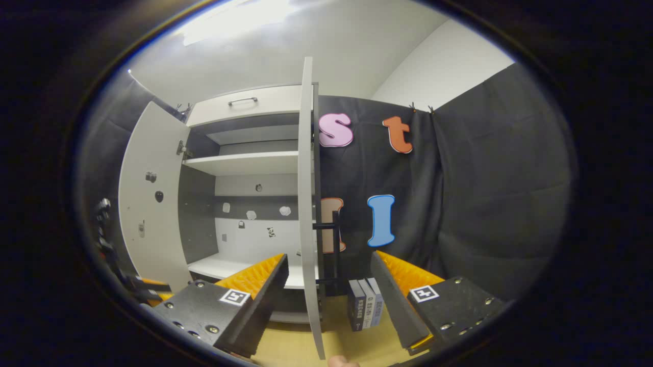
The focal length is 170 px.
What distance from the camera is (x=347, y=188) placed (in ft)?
2.65

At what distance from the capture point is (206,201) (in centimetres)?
59.9

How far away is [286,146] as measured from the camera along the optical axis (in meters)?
0.75

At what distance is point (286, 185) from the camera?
0.75 m

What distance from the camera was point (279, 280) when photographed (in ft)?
0.37

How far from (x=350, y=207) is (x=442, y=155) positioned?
2.137 ft

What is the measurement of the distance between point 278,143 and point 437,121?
0.97 metres

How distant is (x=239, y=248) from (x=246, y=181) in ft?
1.23

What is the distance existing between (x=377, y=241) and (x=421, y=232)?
0.854 feet

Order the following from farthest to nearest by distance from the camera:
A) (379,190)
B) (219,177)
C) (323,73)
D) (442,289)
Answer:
(323,73)
(379,190)
(219,177)
(442,289)

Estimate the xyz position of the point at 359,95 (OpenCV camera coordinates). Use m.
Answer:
(0.442, -1.408, 1.852)

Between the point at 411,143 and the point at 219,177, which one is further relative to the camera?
the point at 411,143

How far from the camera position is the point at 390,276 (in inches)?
3.81

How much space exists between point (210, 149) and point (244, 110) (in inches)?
12.33

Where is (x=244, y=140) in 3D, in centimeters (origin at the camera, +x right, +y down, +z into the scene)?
(-39.1, -25.2, 67.4)

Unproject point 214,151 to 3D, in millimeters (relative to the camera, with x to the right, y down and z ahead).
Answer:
(-545, -196, 638)

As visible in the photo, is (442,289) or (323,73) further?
(323,73)

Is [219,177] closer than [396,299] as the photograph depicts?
No

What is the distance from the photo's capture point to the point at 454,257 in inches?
23.77

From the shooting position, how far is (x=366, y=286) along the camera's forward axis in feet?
1.83

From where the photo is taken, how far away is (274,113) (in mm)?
466

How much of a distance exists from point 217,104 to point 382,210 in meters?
0.93

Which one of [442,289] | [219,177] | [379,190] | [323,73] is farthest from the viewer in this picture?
[323,73]
